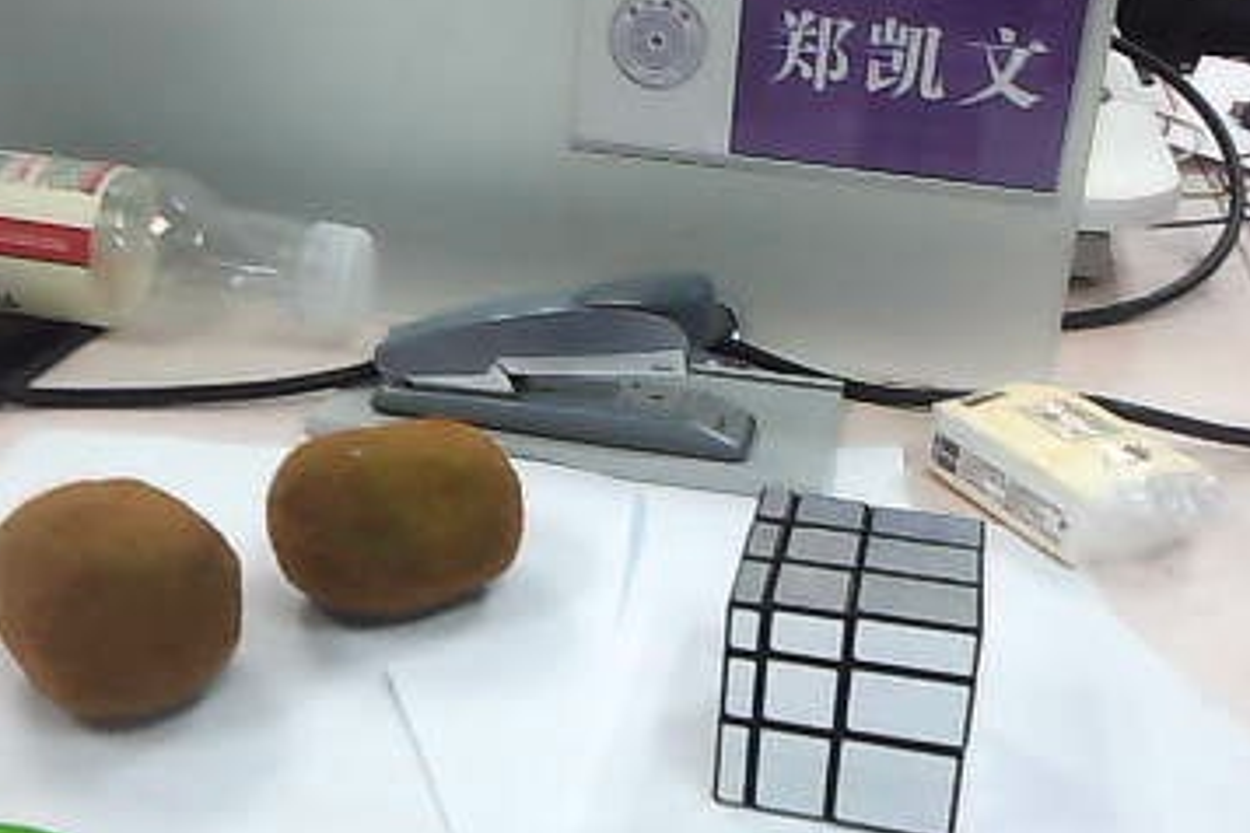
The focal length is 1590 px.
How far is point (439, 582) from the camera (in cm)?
43.8
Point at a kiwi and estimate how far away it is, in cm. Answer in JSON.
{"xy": [110, 582], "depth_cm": 38.4}
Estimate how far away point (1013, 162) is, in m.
0.574
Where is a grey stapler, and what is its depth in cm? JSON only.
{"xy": [586, 365], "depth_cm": 54.9}
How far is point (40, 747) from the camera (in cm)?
39.2
